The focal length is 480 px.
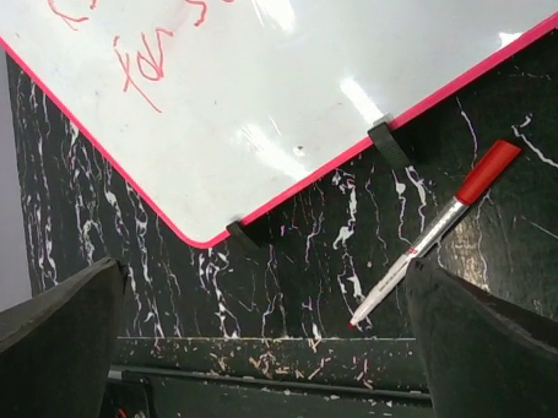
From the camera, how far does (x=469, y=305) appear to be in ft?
0.34

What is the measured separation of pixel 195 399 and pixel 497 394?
45.0 centimetres

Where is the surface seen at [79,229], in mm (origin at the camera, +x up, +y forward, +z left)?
(-29, 667, 280)

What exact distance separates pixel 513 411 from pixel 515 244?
8.44 inches

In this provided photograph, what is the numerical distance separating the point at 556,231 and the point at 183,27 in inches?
10.13

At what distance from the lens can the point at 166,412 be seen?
0.53 metres

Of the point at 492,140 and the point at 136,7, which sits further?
the point at 136,7

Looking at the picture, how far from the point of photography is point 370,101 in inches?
11.49

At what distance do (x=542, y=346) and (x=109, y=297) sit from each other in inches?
4.14

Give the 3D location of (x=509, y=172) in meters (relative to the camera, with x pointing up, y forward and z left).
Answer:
(0.021, 0.278, -0.133)

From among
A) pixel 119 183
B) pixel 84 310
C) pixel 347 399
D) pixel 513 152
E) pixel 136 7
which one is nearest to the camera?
pixel 84 310

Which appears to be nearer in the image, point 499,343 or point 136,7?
point 499,343

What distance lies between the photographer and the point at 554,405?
0.240ft

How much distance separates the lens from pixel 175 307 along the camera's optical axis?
1.680 feet

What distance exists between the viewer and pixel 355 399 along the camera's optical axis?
1.166ft

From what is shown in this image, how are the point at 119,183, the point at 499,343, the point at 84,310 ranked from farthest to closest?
the point at 119,183 → the point at 84,310 → the point at 499,343

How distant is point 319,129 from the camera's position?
1.039 ft

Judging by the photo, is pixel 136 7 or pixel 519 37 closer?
pixel 519 37

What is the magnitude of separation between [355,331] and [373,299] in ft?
0.11

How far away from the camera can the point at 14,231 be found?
32.62 inches

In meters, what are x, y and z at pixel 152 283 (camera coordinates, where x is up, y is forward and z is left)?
(-0.085, 0.543, 0.144)

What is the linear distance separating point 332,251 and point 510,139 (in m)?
0.15

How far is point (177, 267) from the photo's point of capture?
507 millimetres
